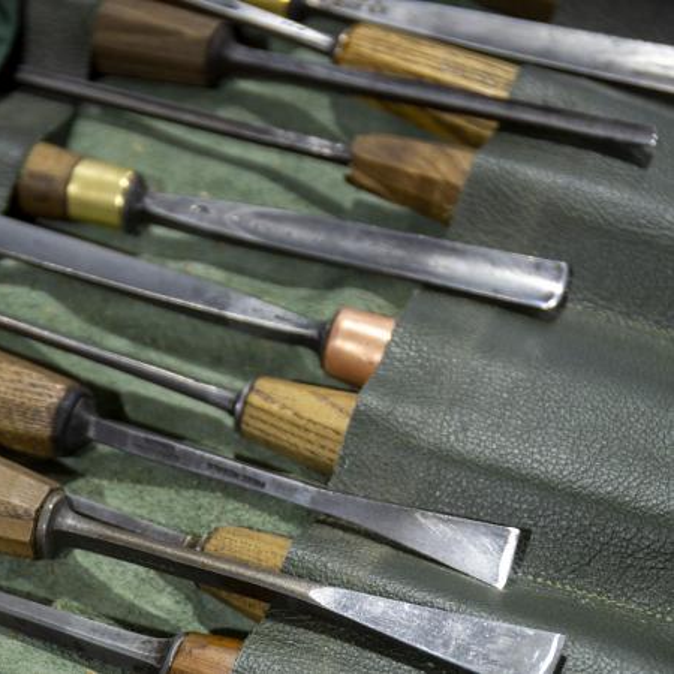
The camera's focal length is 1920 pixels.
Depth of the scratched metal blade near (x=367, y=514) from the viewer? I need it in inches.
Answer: 18.6 in.
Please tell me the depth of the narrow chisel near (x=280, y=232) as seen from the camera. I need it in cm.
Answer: 52.9 cm.
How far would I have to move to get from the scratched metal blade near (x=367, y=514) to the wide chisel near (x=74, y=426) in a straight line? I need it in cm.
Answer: 8.2 cm.
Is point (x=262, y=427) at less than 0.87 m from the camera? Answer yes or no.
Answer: Yes.
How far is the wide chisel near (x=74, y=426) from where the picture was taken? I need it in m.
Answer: 0.503 m.
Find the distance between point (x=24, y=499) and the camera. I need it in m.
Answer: 0.485 m.
